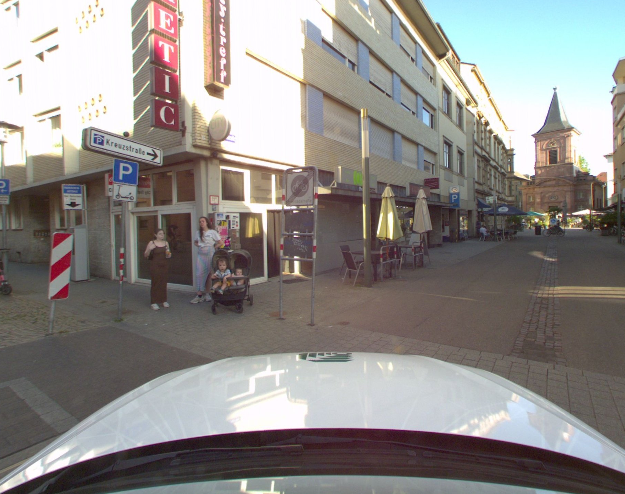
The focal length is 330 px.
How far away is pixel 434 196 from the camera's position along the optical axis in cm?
2039

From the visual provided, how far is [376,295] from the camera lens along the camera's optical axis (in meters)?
7.35

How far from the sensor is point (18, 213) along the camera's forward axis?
1655 centimetres

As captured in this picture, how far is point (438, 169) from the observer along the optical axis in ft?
67.9

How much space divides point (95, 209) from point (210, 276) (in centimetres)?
599

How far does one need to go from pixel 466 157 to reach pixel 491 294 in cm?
2407

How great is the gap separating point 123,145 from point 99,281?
19.0ft

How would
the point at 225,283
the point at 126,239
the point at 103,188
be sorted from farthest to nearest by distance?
1. the point at 103,188
2. the point at 126,239
3. the point at 225,283

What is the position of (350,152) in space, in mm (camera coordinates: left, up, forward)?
(-1409, 3409, 11888)

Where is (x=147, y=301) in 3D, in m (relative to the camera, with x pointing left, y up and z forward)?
(3.50, -1.13, 7.27)

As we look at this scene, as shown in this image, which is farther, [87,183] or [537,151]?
[537,151]

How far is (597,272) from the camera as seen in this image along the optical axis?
10110mm

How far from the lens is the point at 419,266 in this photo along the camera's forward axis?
11776 millimetres

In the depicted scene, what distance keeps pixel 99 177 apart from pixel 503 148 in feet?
165

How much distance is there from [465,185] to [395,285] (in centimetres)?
2242

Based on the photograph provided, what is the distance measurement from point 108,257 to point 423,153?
16.0 metres

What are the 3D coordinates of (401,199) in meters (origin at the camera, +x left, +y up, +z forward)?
(-3.75, 2.00, 13.87)

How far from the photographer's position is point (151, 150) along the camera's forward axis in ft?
21.1

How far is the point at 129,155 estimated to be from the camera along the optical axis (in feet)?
19.8

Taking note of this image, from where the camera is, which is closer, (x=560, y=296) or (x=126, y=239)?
(x=560, y=296)

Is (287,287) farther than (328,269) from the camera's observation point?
No

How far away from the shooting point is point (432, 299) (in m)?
6.92

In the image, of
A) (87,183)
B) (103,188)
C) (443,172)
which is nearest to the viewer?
(103,188)
